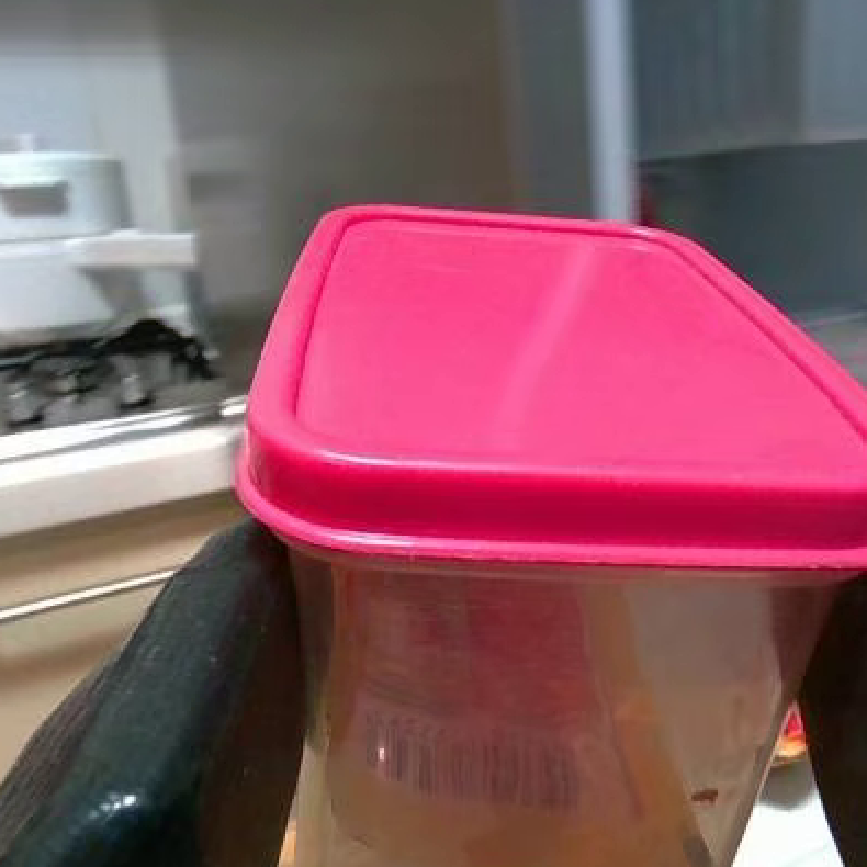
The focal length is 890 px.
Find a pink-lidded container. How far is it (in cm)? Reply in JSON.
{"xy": [571, 488], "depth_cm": 7.2}
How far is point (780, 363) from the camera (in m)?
0.105
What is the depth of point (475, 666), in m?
0.085
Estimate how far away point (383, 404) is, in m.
0.083
